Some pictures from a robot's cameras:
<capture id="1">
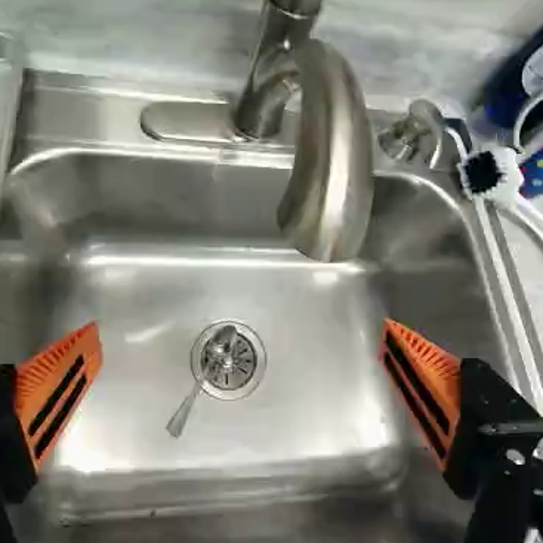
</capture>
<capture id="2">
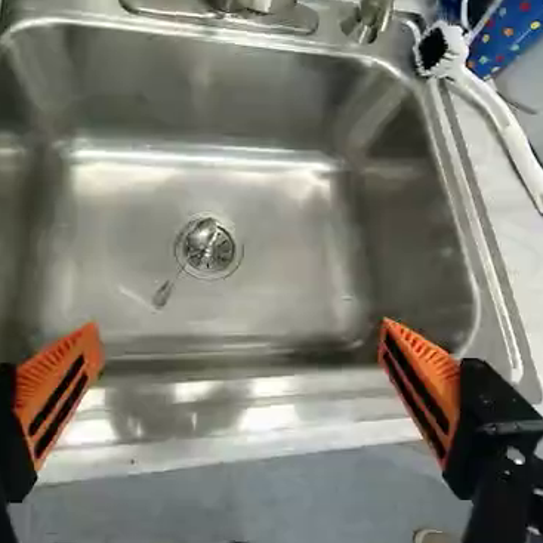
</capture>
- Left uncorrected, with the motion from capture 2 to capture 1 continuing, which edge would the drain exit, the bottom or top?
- bottom
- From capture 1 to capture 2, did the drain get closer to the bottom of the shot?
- no
